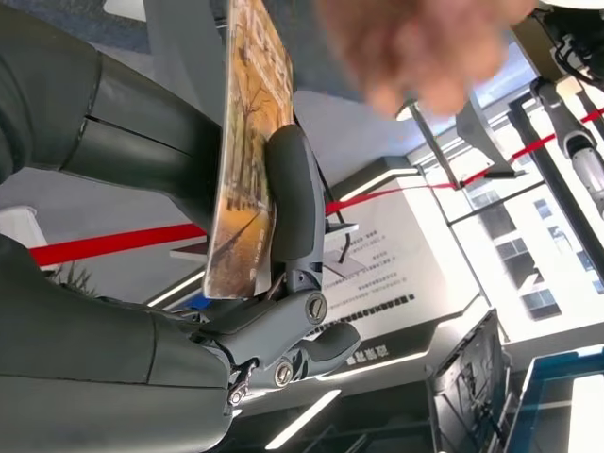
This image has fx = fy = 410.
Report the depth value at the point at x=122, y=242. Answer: 91 centimetres
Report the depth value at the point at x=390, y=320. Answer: 420 centimetres
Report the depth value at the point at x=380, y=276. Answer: 427 centimetres
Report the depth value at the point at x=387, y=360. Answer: 419 centimetres
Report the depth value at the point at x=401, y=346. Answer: 413 centimetres
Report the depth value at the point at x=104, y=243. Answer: 87 centimetres
